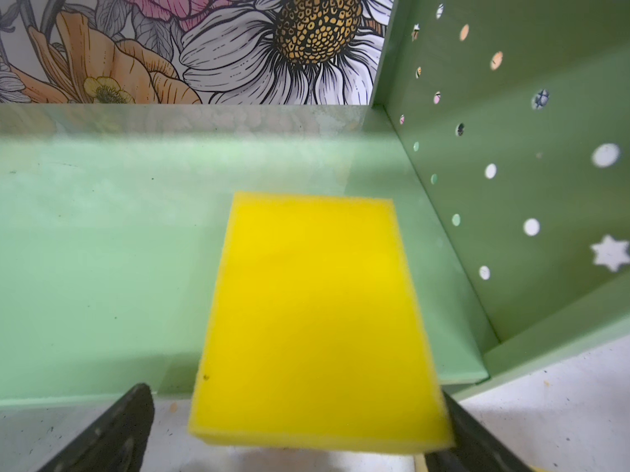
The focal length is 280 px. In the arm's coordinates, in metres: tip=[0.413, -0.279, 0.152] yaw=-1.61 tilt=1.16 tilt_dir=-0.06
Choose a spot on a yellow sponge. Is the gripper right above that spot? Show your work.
Yellow sponge: at (316, 370)
Where the gripper would land: (283, 403)
Gap right in the image ≈ 0.009 m
Gap up in the image ≈ 0.004 m
Image right, in the arm's axes = (cos(yaw), sin(yaw)) = (cos(-1.61), sin(-1.61)) = (-0.039, -0.999)
Image up, in the arm's axes = (-sin(yaw), cos(yaw)) = (0.999, -0.039)
Move = gap right × image right + gap up × image up = 0.009 × (-0.039, -0.999) + 0.004 × (0.999, -0.039) = (0.004, -0.009) m
Goal = tip + move = (0.413, -0.279) + (0.004, -0.009) = (0.417, -0.288) m
Distance to move = √(0.004² + (-0.009)²) = 0.010 m
Lined up (within 0.02 m)? 0.010 < 0.02, so yes
